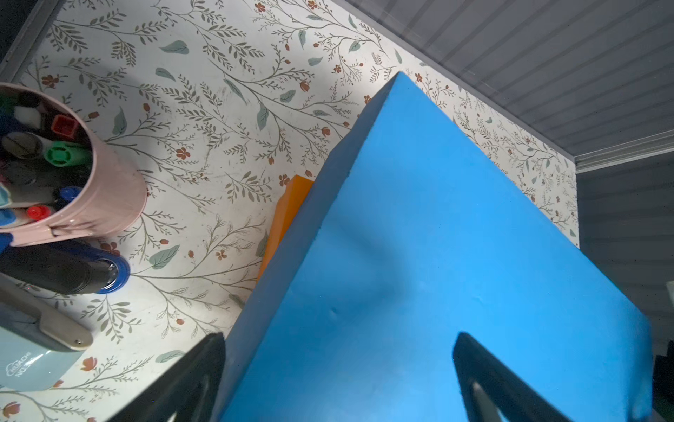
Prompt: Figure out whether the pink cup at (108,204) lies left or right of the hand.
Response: left

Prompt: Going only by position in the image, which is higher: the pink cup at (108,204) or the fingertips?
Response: the pink cup at (108,204)

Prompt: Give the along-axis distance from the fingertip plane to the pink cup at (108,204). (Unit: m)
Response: 0.121

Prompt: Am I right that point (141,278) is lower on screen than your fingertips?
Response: no

